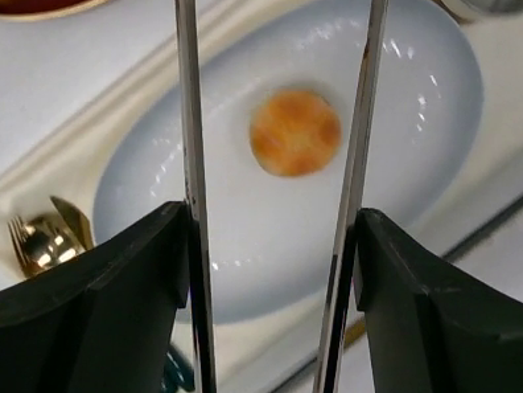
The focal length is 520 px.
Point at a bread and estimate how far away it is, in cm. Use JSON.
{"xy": [297, 132], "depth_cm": 37.0}
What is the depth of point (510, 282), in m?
0.45
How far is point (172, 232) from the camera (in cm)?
13.4
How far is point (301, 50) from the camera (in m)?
0.39
